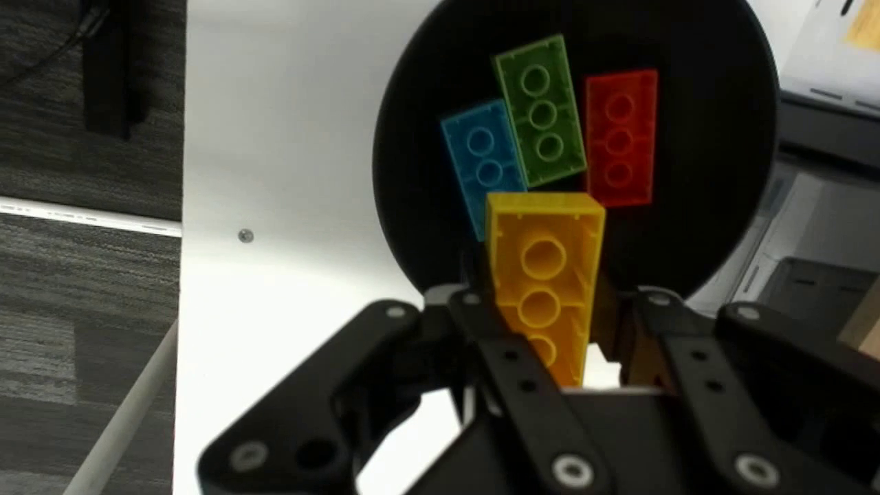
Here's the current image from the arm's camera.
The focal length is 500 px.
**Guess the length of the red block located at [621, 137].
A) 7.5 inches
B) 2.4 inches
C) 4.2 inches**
B

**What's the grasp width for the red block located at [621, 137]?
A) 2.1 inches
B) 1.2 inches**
B

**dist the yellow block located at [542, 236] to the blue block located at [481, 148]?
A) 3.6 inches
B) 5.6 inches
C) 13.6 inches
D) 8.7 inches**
A

